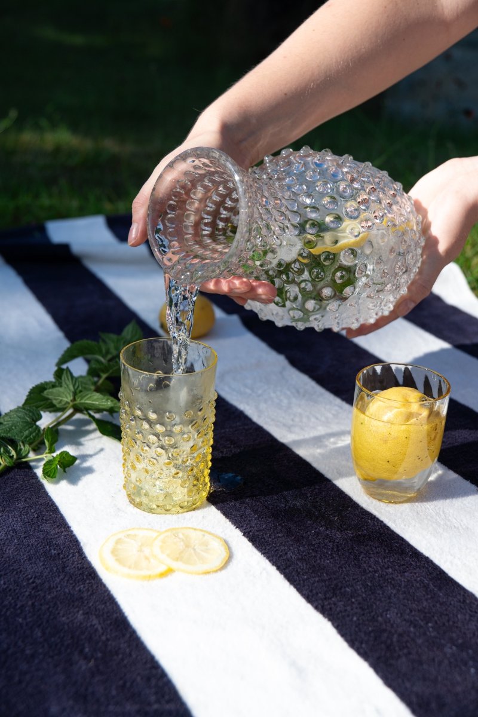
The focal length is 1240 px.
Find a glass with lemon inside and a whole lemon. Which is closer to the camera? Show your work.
Glass with lemon inside: pixel (398, 428), depth ≈ 91.1 cm
Whole lemon: pixel (198, 316), depth ≈ 123.4 cm
Compare the depths: 91.1 < 123.4
Closer to the camera: glass with lemon inside
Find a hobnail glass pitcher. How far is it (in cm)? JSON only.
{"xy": [290, 233], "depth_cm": 91.6}
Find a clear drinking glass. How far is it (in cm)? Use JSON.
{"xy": [167, 425], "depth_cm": 90.4}
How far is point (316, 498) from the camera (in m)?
0.947
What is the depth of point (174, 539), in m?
0.875
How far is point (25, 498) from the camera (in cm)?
93.7
